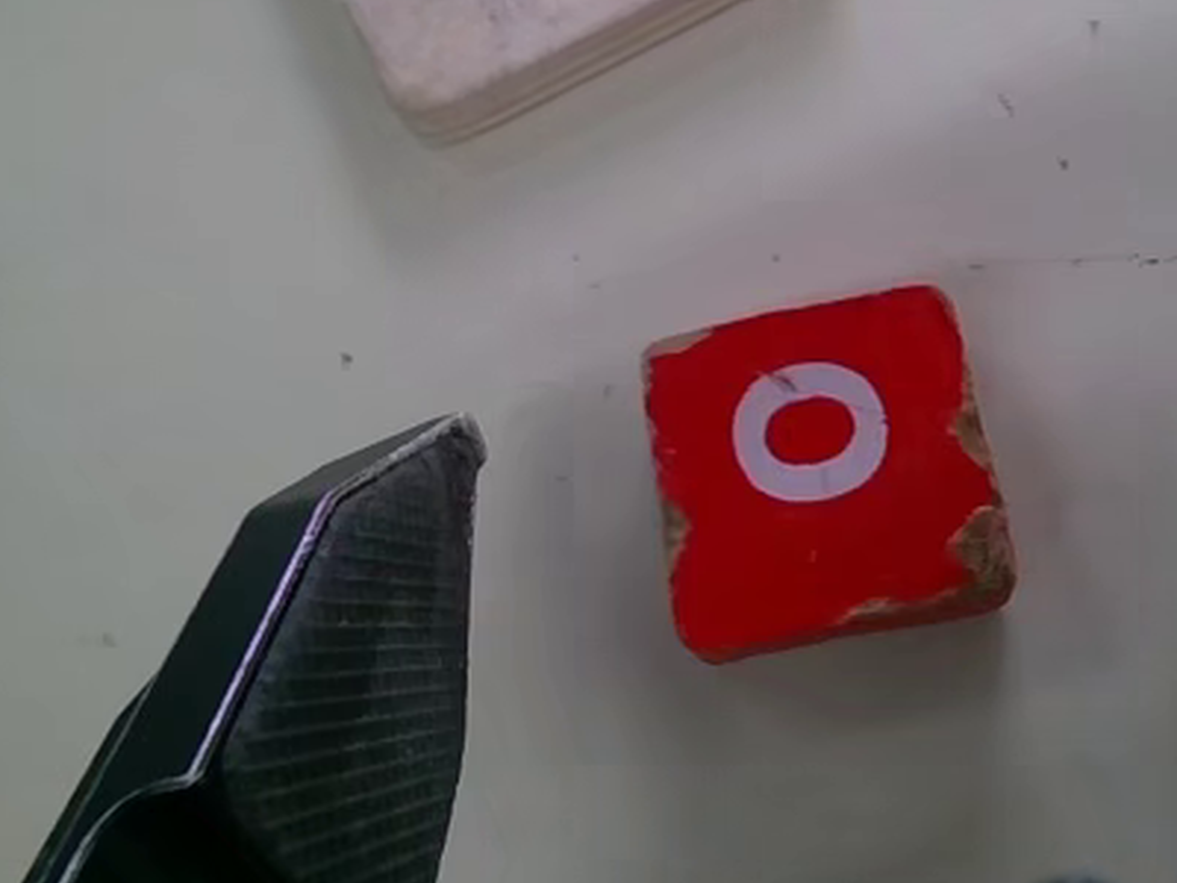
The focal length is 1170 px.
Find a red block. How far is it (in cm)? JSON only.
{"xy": [816, 437], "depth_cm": 10.7}
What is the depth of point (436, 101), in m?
0.132
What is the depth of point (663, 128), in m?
0.136
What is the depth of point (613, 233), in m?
0.134
